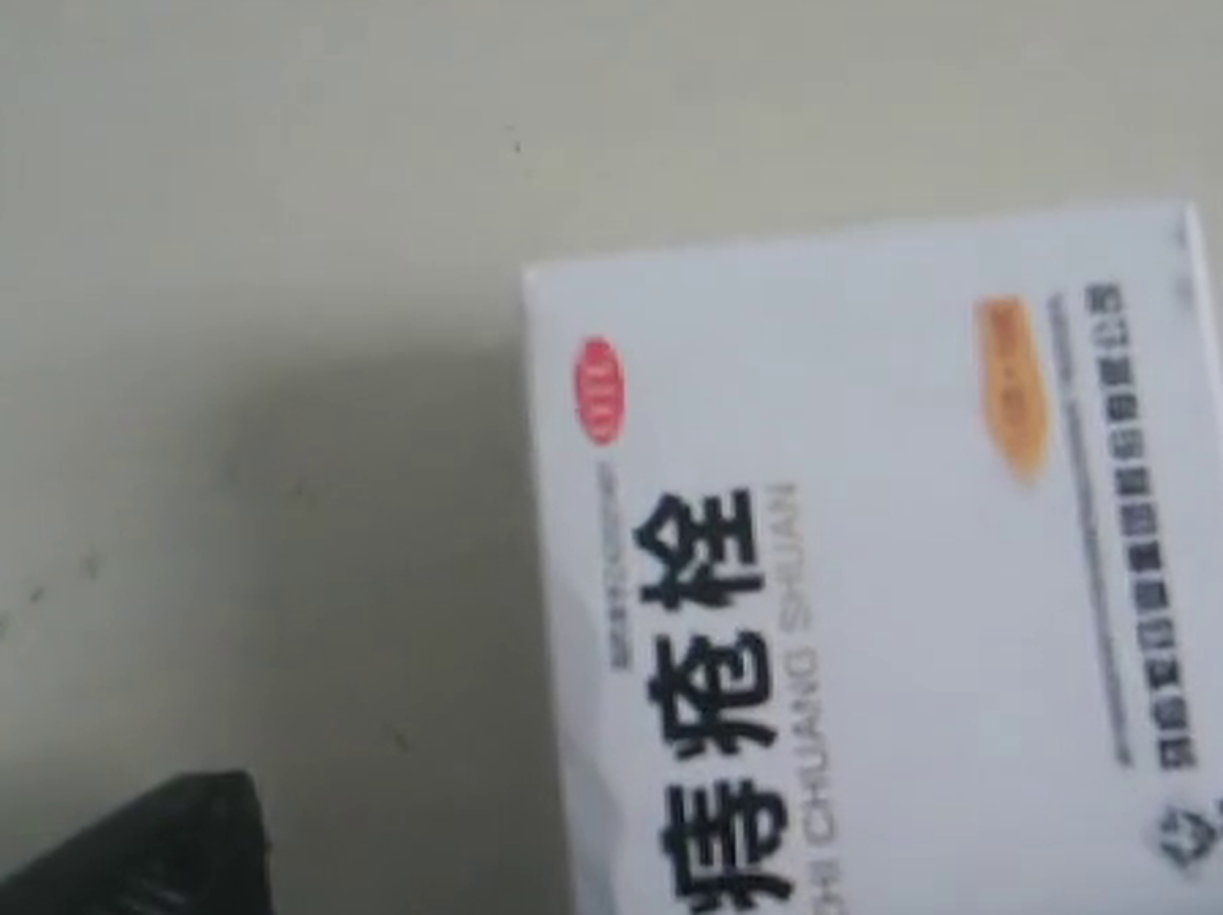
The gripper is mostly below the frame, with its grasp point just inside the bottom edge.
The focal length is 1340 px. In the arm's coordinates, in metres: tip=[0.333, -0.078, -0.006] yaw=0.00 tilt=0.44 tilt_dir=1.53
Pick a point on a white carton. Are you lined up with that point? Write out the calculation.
White carton: at (916, 747)
Spot straight below the gripper: (817, 879)
Error right in the image ~ 0.006 m
Error up in the image ~ 0.014 m
Image right, in the arm's axes = (cos(yaw), sin(yaw)) = (cos(0.00), sin(0.00)) = (1.000, 0.000)
Image up, in the arm's axes = (-sin(yaw), cos(yaw)) = (0.000, 1.000)
Move = error right * image right + error up * image up = 0.006 * (1.000, 0.000) + 0.014 * (0.000, 1.000) = (0.006, 0.014) m
Target = tip + move = (0.333, -0.078) + (0.006, 0.014) = (0.339, -0.064) m
Length of the move = sqrt(0.006**2 + 0.014**2) = 0.015 m
Lined up (within 0.02 m)? 0.015 < 0.02, so yes
